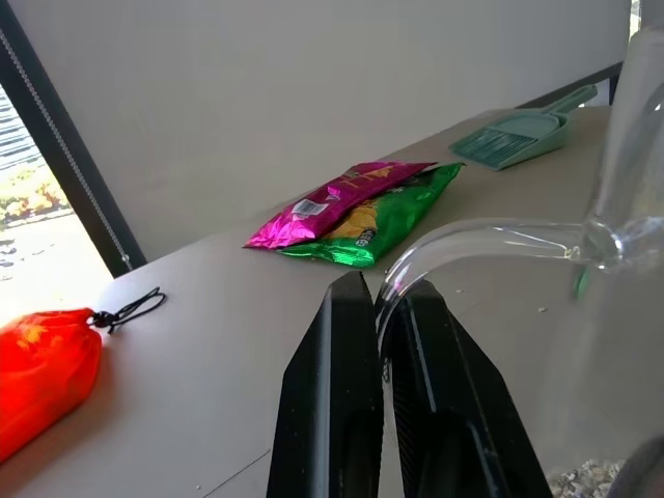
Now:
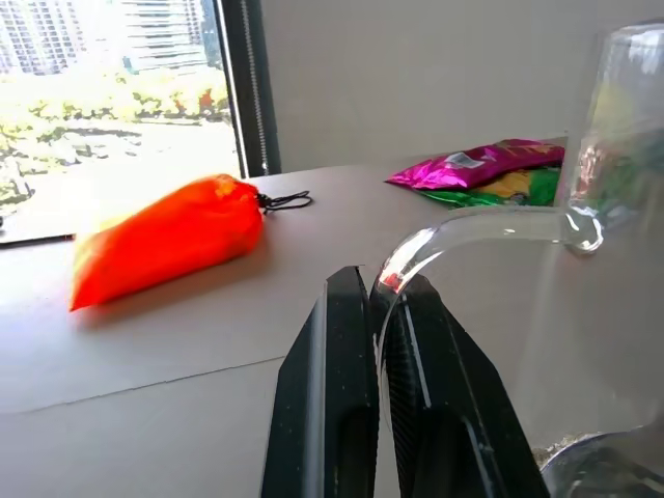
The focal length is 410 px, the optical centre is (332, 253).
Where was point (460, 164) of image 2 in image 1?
[305, 213]
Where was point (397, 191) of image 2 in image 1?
[256, 256]
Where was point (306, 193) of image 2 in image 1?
[157, 290]
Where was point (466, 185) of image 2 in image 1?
[314, 235]
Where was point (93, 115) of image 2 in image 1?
out of view
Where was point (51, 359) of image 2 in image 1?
out of view
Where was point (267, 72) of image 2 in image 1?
[90, 163]
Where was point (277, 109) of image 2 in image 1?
[115, 198]
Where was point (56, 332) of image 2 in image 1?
out of view
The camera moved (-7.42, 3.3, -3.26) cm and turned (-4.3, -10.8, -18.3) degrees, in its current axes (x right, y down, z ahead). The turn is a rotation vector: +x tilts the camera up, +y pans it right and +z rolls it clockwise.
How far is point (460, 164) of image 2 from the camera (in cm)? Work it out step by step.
In image 1: (305, 213)
Lens distortion: small
With the camera's turn undone = (305, 213) rotated by (4.3, 10.8, 18.3) degrees = (401, 187)
Shift in x = 401 - 460 = -59 px
Pixels from centre = 401 - 332 = 69 px
Depth = (focal length * move right - pixels from centre * move ahead) / shift = (410 * (-7.42) - 69 * (-3.26)) / (-59) = (-3042.2 - (-224.94)) / (-59) = -2817.26 / (-59) = 47.8 cm
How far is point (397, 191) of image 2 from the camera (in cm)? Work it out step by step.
In image 1: (256, 256)
Lens distortion: small
With the camera's turn undone = (256, 256) rotated by (4.3, 10.8, 18.3) degrees = (340, 214)
Shift in x = 340 - 397 = -57 px
Pixels from centre = 340 - 332 = 8 px
Depth = (focal length * move right - pixels from centre * move ahead) / shift = (410 * (-7.42) - 8 * (-3.26)) / (-57) = (-3042.2 - (-26.08)) / (-57) = -3016.12 / (-57) = 52.9 cm
